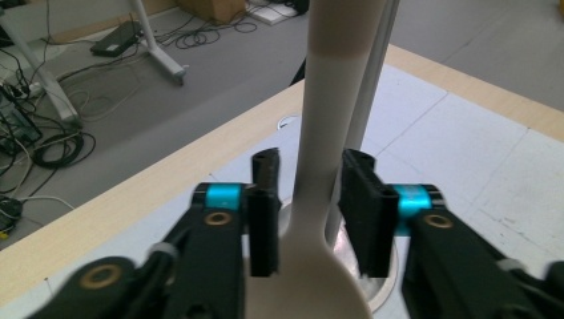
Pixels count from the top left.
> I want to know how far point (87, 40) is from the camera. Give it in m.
2.008 m
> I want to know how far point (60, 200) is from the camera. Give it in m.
1.132 m
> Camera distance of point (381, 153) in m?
0.401 m
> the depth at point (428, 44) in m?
1.965 m
